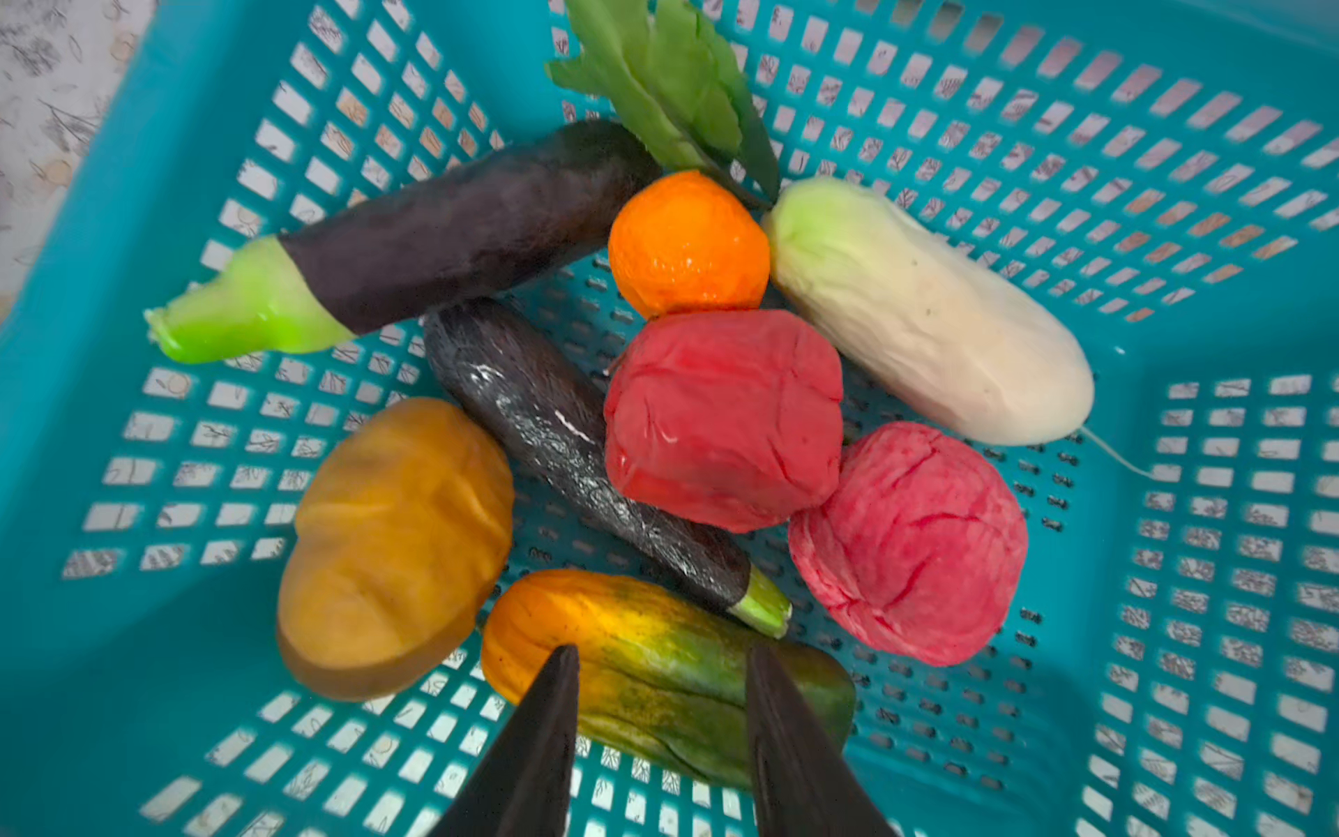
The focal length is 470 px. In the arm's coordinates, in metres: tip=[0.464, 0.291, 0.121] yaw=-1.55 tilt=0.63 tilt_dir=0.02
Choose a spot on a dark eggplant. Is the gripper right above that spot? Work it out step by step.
Dark eggplant: pixel (490, 224)
Going straight down, the gripper lands at: (656, 604)
Offset right in the picture ~ -0.053 m
Offset up in the picture ~ 0.112 m
Picture right, in the arm's axes = (cos(yaw), sin(yaw)) = (cos(-1.55), sin(-1.55)) = (0.021, -1.000)
Picture up, in the arm's axes = (-sin(yaw), cos(yaw)) = (1.000, 0.021)
Move = offset right * picture right + offset up * picture up = -0.053 * (0.021, -1.000) + 0.112 * (1.000, 0.021) = (0.111, 0.055) m
Target = tip + move = (0.464, 0.291) + (0.111, 0.055) = (0.575, 0.346) m
Length of the move = sqrt(0.111**2 + 0.055**2) = 0.124 m
Lined up (within 0.02 m)? 0.124 >= 0.02, so no
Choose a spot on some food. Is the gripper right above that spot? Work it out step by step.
Food: pixel (392, 570)
Going straight down, the gripper lands at: (656, 604)
Offset right in the picture ~ -0.074 m
Offset up in the picture ~ 0.014 m
Picture right, in the arm's axes = (cos(yaw), sin(yaw)) = (cos(-1.55), sin(-1.55)) = (0.021, -1.000)
Picture up, in the arm's axes = (-sin(yaw), cos(yaw)) = (1.000, 0.021)
Move = offset right * picture right + offset up * picture up = -0.074 * (0.021, -1.000) + 0.014 * (1.000, 0.021) = (0.012, 0.074) m
Target = tip + move = (0.464, 0.291) + (0.012, 0.074) = (0.476, 0.365) m
Length of the move = sqrt(0.012**2 + 0.074**2) = 0.075 m
Lined up (within 0.02 m)? 0.075 >= 0.02, so no
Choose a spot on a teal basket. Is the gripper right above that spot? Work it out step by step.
Teal basket: pixel (1113, 144)
Going straight down, the gripper lands at: (656, 604)
Offset right in the picture ~ 0.137 m
Offset up in the picture ~ 0.130 m
Picture right, in the arm's axes = (cos(yaw), sin(yaw)) = (cos(-1.55), sin(-1.55)) = (0.021, -1.000)
Picture up, in the arm's axes = (-sin(yaw), cos(yaw)) = (1.000, 0.021)
Move = offset right * picture right + offset up * picture up = 0.137 * (0.021, -1.000) + 0.130 * (1.000, 0.021) = (0.133, -0.134) m
Target = tip + move = (0.464, 0.291) + (0.133, -0.134) = (0.597, 0.157) m
Length of the move = sqrt(0.133**2 + (-0.134)**2) = 0.189 m
Lined up (within 0.02 m)? 0.189 >= 0.02, so no
